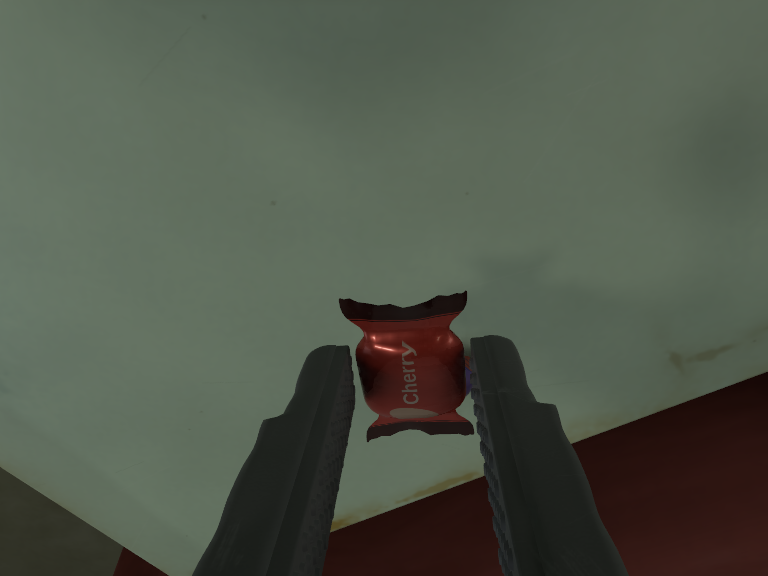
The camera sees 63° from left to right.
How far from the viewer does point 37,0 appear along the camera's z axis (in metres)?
0.192

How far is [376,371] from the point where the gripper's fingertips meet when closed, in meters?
0.012

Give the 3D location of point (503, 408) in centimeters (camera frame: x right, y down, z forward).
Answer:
(2.4, 2.4, 12.5)

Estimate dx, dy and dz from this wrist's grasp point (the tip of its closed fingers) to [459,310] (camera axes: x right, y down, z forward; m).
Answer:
(0.011, -0.016, -0.015)

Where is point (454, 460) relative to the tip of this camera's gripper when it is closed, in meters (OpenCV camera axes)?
(0.028, 0.065, 0.151)

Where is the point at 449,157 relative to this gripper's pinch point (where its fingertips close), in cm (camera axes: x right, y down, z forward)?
(1.6, -6.7, 5.4)

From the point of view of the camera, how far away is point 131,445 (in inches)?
12.40

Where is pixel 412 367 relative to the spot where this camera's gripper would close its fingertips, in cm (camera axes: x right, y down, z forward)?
(0.0, -0.2, -1.1)

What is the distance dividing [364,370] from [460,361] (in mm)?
25

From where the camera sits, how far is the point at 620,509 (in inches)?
15.57

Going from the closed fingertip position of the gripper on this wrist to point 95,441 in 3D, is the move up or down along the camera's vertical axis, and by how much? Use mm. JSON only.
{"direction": "down", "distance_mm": 55}

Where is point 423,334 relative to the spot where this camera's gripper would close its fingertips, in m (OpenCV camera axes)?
(0.002, -0.010, -0.011)

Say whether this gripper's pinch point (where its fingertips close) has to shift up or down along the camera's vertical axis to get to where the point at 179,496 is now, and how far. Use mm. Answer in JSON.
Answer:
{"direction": "down", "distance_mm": 91}

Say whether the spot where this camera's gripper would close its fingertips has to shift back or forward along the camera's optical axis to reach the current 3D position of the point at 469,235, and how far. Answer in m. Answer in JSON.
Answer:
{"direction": "forward", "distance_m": 0.072}

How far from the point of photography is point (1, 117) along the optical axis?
214 mm

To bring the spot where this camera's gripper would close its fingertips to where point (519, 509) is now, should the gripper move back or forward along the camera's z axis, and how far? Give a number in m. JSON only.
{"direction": "back", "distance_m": 0.070}

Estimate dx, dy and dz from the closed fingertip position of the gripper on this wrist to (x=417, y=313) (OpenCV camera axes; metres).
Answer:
(0.001, -0.015, -0.015)

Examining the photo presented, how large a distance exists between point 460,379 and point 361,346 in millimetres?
27

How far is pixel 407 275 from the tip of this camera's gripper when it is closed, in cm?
8.8

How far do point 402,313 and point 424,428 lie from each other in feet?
0.143
